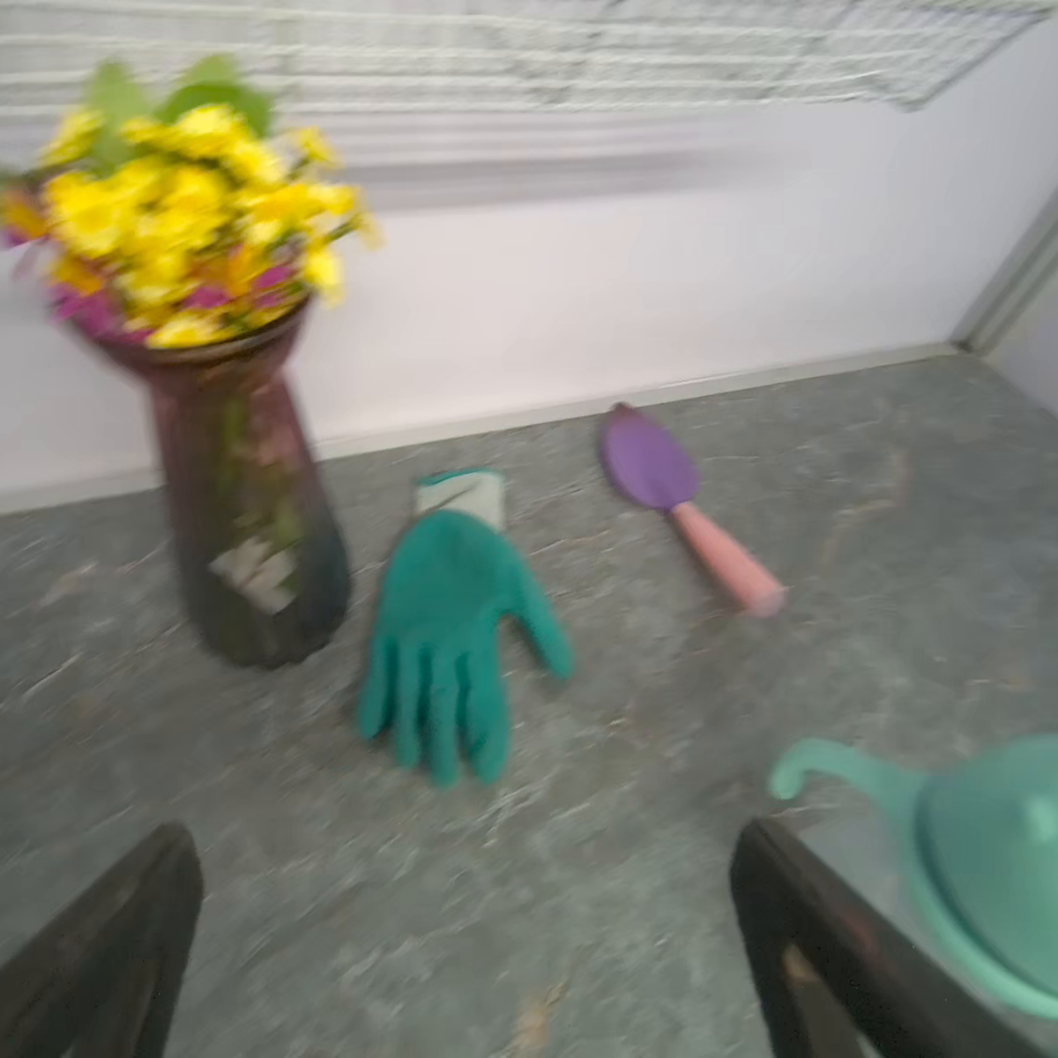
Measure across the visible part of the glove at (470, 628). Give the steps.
True size ≈ 13.5 cm
Edge pixels: (393, 738), (520, 557)
Apparent size = √((520 − 393)² + (738 − 557)²) = 221 px
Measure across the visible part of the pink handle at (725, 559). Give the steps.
True size ≈ 10.0 cm
Edge pixels: (674, 508), (777, 611)
Apparent size = √((777 − 674)² + (611 − 508)²) = 146 px
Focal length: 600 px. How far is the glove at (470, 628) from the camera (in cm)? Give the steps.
Distance = focal length × true size ÷ apparent size = 600 × 13.5 ÷ 221 = 36.7 cm
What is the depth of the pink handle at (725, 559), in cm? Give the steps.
Distance = focal length × true size ÷ apparent size = 600 × 10.0 ÷ 146 = 41.1 cm
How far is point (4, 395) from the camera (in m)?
0.398
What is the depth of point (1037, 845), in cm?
17.7
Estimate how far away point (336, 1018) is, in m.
0.262
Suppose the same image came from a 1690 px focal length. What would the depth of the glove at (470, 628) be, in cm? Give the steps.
Distance = focal length × true size ÷ apparent size = 1690 × 13.5 ÷ 221 = 103.2 cm
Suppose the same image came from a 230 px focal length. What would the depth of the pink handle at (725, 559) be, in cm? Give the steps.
Distance = focal length × true size ÷ apparent size = 230 × 10.0 ÷ 146 = 15.8 cm
